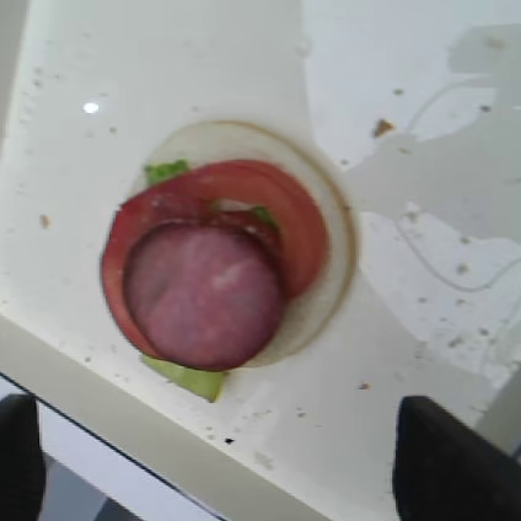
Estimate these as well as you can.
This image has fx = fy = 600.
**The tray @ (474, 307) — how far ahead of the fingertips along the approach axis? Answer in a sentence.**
Projected onto the approach axis, the distance from the fingertips to the tray @ (474, 307) comes to 9.0 centimeters.

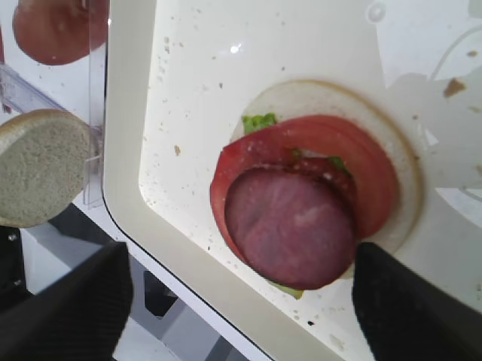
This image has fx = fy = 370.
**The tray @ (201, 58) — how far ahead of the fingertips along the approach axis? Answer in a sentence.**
Projected onto the approach axis, the distance from the fingertips to the tray @ (201, 58) comes to 10.6 centimeters.

